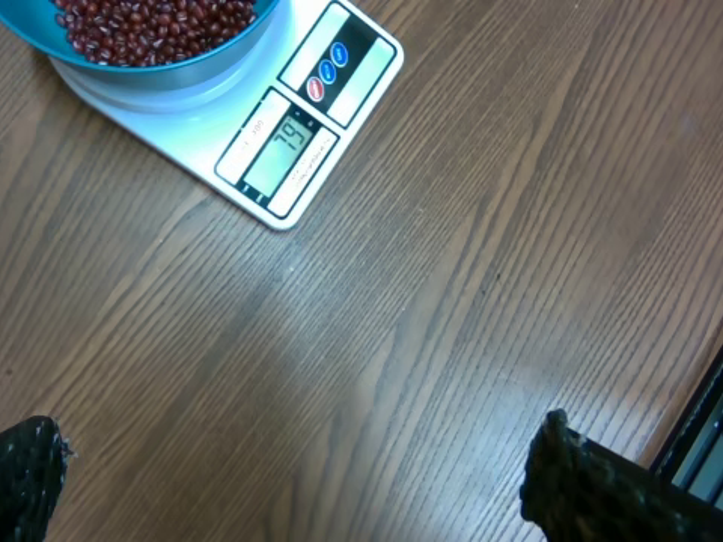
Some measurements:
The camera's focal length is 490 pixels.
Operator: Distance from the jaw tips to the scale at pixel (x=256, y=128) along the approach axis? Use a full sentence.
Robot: Counting only the direction the gripper points, the scale at pixel (x=256, y=128) is ahead of the jaw tips by 24.8 centimetres.
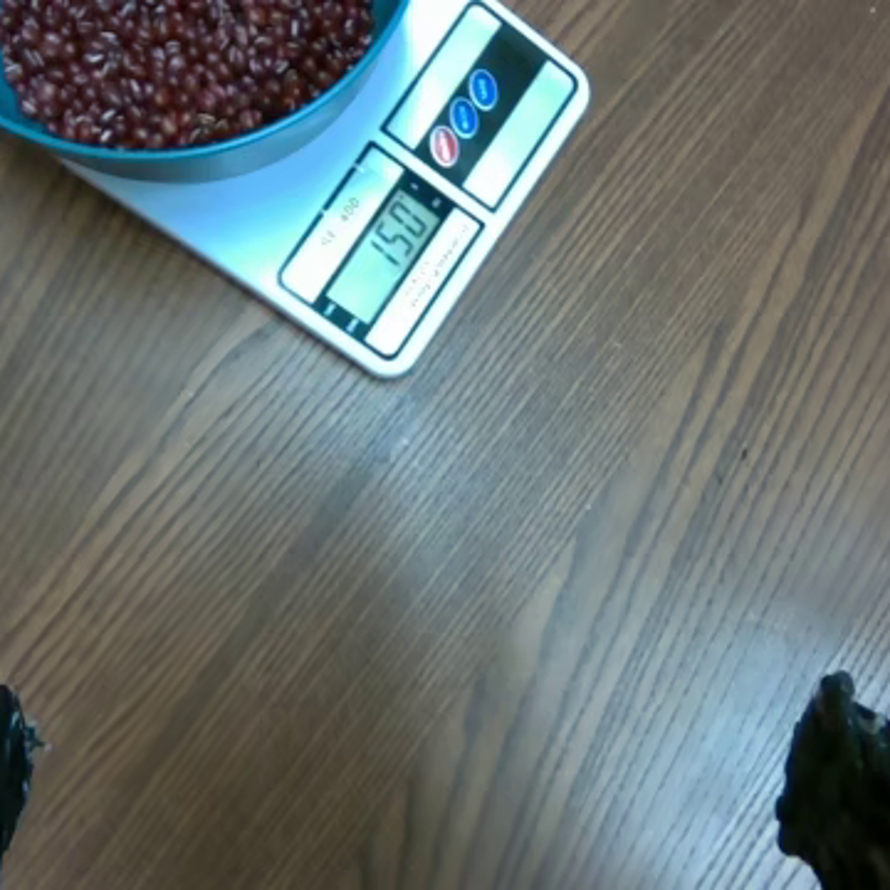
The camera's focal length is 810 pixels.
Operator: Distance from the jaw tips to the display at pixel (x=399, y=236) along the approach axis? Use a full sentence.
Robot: Counting only the direction the gripper points, the display at pixel (x=399, y=236) is ahead of the jaw tips by 24.8 centimetres.
